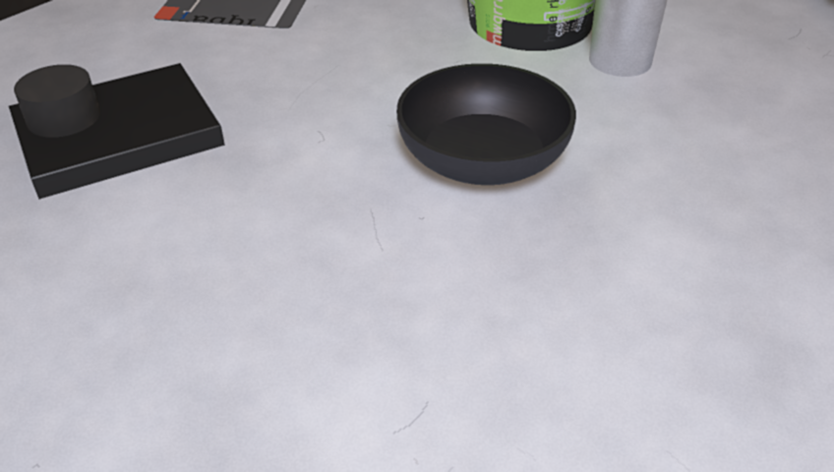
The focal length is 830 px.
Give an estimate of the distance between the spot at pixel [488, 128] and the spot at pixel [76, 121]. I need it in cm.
19.5
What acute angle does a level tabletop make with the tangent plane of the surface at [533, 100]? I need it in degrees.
61
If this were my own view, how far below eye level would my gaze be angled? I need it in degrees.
41
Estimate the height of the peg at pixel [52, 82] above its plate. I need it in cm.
1.9
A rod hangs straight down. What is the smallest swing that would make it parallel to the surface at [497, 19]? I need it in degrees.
7
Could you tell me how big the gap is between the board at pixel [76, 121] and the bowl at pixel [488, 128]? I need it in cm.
8.6
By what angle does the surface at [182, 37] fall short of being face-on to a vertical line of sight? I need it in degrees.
0
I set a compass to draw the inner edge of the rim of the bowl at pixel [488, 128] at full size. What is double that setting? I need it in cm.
7.7
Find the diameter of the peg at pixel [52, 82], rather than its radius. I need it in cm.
3.4
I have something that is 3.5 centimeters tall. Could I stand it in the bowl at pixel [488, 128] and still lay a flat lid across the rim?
No
